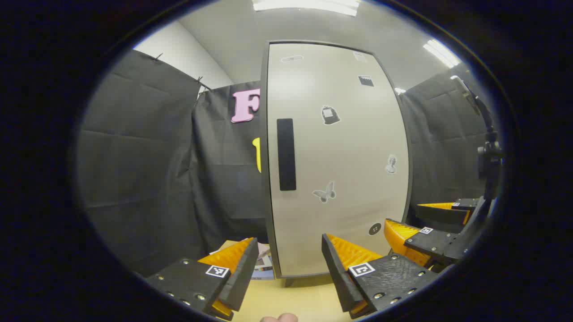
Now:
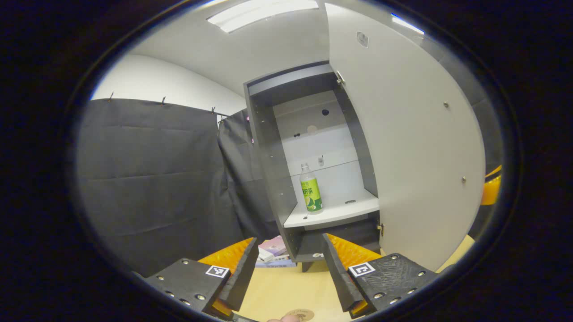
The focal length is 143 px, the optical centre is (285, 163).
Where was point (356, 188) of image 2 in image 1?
hidden
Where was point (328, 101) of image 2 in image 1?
hidden
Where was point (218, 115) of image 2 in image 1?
[202, 86]
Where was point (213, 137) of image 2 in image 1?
[188, 106]
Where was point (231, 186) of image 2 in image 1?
[193, 167]
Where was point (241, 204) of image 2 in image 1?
[201, 192]
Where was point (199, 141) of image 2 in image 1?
[172, 107]
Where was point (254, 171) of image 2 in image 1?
[226, 154]
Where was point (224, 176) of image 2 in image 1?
[187, 154]
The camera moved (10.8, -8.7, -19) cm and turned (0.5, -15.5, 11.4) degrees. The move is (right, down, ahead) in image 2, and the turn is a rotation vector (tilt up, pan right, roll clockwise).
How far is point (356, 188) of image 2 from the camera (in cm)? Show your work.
Same point in image 1: hidden, so can't triangulate
Estimated depth ≈ 70.9 cm
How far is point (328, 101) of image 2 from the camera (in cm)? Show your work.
Same point in image 1: hidden, so can't triangulate
Estimated depth ≈ 74.2 cm
